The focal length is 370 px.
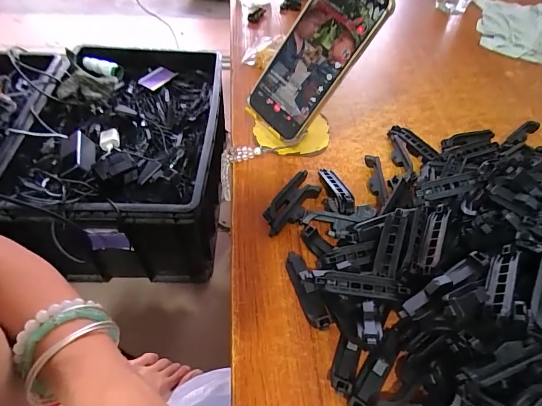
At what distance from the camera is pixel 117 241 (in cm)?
83.2

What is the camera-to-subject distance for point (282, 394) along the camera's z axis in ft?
0.888

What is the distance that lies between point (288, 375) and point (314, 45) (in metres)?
0.307

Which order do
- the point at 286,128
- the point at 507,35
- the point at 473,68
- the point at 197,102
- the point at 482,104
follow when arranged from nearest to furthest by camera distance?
the point at 286,128
the point at 482,104
the point at 473,68
the point at 507,35
the point at 197,102

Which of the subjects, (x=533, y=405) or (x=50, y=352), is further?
(x=50, y=352)

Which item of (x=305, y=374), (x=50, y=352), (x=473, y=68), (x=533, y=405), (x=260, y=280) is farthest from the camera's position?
(x=473, y=68)

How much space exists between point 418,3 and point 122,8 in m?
1.660

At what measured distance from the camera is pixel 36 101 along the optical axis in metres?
0.969

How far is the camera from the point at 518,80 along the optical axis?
0.566 meters

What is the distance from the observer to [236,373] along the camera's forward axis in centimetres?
28.0

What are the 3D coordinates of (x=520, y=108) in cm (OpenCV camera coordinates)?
(36.0, -13.6, 51.6)

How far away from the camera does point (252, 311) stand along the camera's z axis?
1.014ft

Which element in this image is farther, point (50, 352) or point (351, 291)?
point (351, 291)

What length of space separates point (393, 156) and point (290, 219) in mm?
156

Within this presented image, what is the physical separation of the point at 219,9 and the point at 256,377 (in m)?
1.998

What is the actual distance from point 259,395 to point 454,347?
0.472ft

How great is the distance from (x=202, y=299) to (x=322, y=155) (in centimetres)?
62.5

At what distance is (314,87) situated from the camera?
37.7 centimetres

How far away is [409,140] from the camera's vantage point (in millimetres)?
436

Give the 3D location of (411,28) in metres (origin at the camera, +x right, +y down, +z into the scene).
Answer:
(0.266, -0.331, 0.688)

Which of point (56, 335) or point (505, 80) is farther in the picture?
point (505, 80)

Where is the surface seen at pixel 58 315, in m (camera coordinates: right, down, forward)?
(-0.138, 0.073, 0.251)

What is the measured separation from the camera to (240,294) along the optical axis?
0.320m
